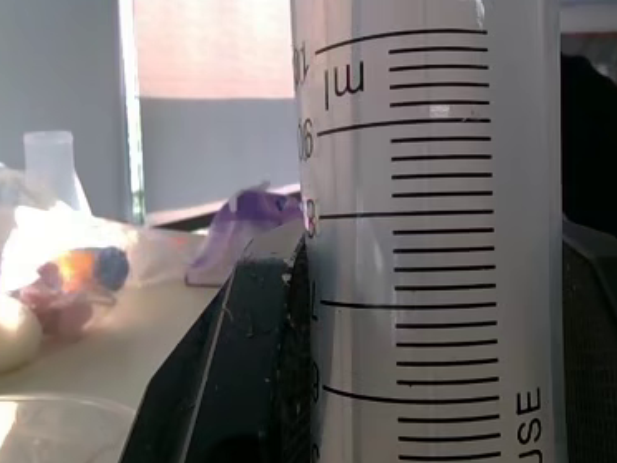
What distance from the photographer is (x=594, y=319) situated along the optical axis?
0.076 metres

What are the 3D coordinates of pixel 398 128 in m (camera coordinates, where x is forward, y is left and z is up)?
(0.077, -0.011, 0.012)

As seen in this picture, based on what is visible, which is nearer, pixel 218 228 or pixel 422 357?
pixel 422 357

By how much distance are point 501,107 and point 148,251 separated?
1.878 feet

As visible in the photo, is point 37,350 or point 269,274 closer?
point 269,274

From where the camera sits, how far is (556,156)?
0.081 metres

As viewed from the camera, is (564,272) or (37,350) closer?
(564,272)

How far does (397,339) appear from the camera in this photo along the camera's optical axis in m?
0.079

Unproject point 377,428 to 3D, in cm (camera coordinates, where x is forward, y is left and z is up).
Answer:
(8.2, -0.9, -2.4)

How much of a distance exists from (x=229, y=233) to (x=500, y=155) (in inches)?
19.96

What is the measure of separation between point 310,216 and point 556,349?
0.036 m

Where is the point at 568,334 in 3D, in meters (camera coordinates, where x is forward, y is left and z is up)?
(0.084, -0.034, -0.013)

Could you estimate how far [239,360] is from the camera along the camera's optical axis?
0.071 metres

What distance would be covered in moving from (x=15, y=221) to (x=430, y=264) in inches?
18.87

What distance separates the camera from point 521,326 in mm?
78

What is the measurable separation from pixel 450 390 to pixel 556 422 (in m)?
0.016

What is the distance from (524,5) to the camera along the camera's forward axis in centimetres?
7.7

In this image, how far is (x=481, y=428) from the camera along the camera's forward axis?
79 mm

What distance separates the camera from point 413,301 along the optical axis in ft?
0.257

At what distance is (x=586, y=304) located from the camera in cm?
7.8

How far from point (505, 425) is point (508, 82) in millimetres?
42
